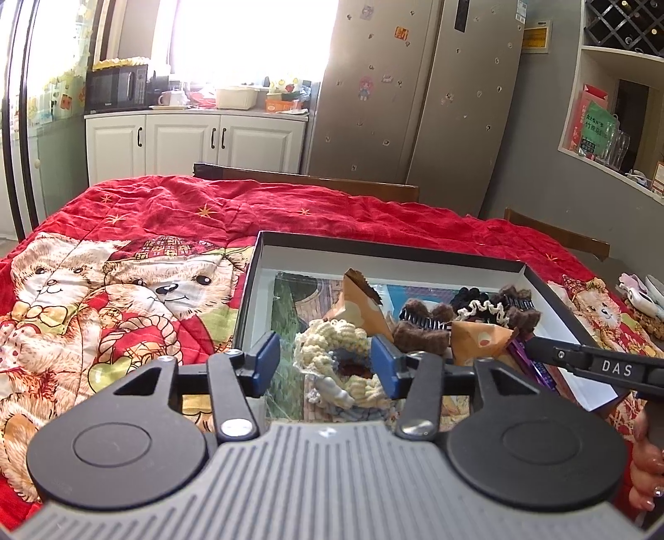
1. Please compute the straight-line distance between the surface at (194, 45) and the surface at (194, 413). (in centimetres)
223.4
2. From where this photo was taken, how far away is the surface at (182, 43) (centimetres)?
151.2
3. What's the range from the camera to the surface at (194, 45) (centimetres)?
153.9
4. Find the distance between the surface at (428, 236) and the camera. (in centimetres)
43.4
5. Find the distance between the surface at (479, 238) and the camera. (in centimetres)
47.7
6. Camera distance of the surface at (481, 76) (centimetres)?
110.7
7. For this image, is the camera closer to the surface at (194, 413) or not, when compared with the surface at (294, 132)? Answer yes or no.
yes
